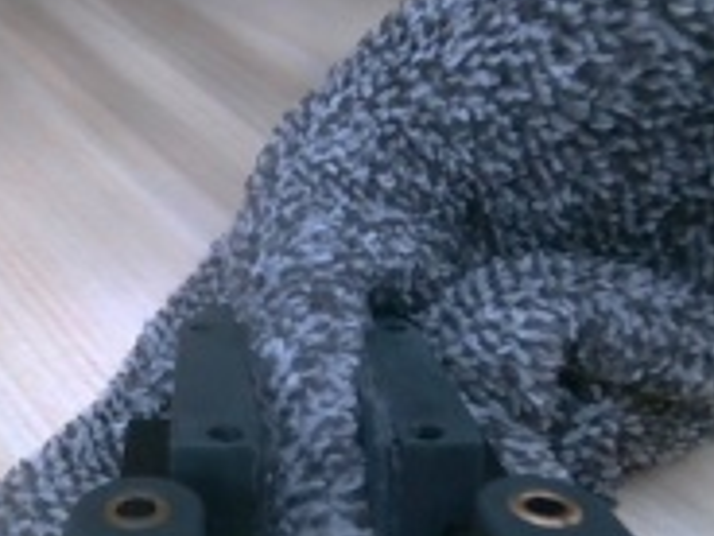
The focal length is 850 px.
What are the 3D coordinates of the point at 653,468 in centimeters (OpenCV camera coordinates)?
(3.5, 2.4, 10.6)

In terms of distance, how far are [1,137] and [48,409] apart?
0.063 metres

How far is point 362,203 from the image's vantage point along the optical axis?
10.3 cm

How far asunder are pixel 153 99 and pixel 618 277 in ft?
0.328

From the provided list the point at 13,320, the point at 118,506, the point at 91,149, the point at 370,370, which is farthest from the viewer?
the point at 91,149

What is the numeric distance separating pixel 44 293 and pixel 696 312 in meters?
0.100

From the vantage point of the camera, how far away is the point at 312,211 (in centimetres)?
10.2

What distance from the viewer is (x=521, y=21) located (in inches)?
3.99

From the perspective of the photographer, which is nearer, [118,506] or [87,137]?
[118,506]

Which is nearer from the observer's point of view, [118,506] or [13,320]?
[118,506]

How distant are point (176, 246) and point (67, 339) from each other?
2.5 centimetres

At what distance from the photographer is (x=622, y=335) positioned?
99 mm

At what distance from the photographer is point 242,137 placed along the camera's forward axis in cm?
15.9

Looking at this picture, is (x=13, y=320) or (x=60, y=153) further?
(x=60, y=153)

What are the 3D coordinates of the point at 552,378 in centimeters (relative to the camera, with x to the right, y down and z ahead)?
(2.1, 1.2, 9.7)

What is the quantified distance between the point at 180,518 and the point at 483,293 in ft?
0.167

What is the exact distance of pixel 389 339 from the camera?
93mm

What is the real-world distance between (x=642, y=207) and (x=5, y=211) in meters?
0.109

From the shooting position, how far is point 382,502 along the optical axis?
0.253 feet

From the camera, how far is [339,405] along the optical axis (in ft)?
0.285

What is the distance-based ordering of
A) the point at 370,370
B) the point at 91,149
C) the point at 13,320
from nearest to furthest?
the point at 370,370
the point at 13,320
the point at 91,149

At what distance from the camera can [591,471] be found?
99 mm

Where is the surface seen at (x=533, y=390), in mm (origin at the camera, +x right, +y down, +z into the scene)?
(19, 14, 96)
